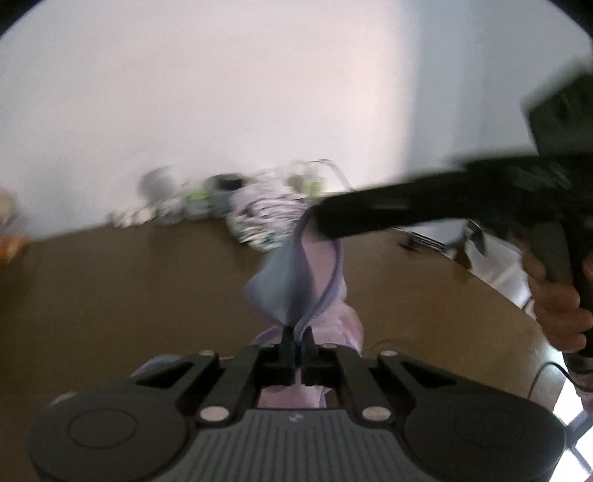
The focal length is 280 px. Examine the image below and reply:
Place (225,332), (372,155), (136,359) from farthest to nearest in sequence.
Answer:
(372,155), (225,332), (136,359)

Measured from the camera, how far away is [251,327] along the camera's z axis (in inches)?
13.27

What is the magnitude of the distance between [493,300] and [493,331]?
0.108m

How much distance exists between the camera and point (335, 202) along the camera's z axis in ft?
0.425

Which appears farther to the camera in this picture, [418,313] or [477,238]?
[477,238]

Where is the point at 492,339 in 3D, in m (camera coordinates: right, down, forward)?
(0.297, 0.108, 0.335)

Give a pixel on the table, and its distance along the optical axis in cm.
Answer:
(130, 297), 35.9 cm

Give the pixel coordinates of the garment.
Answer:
[297, 282]

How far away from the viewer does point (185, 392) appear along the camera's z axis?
6.7 cm

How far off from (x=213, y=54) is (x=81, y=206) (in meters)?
0.508

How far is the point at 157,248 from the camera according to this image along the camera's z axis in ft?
1.633

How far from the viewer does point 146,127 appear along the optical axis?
54.0 centimetres

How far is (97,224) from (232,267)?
44.7 centimetres

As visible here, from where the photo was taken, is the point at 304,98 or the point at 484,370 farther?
the point at 304,98

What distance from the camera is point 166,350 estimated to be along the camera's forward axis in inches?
11.19

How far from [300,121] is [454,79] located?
0.770 meters

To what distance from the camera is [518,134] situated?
82.6 cm

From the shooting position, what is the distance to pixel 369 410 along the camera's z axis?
60 millimetres

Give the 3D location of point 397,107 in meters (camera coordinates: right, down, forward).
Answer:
(0.348, -0.558, 0.801)
